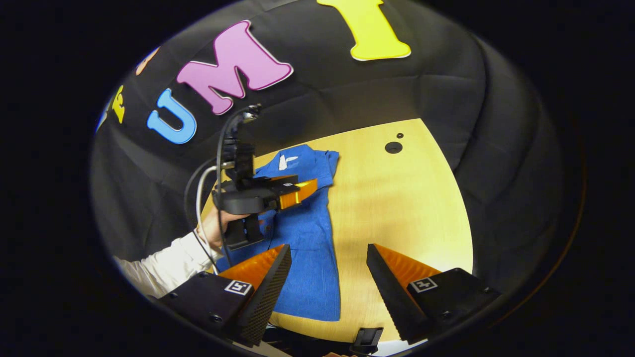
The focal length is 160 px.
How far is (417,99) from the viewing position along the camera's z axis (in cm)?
38.9

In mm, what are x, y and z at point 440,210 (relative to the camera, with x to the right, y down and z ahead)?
(263, 76, 262)

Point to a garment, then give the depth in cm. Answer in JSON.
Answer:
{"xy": [314, 245], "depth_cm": 34.0}

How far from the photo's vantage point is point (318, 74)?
0.349 m

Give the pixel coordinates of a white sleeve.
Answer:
(163, 268)

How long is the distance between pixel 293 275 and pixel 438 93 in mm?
732

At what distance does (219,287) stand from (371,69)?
51.6cm

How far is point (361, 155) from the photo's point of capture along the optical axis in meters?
0.480

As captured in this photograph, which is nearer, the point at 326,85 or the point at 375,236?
the point at 375,236

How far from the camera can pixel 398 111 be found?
0.461 meters

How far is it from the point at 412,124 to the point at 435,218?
0.389 metres

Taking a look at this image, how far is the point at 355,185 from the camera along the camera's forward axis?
41.9 cm

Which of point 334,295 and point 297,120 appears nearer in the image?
point 334,295

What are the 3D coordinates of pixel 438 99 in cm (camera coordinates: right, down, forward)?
(40.7, -31.0, 35.8)

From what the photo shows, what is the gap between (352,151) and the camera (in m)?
0.507

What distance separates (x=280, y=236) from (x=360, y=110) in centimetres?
50.7

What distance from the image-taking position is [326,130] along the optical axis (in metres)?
0.590

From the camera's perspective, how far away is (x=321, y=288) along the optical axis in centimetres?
26.0

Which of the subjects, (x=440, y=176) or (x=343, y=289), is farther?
(x=440, y=176)
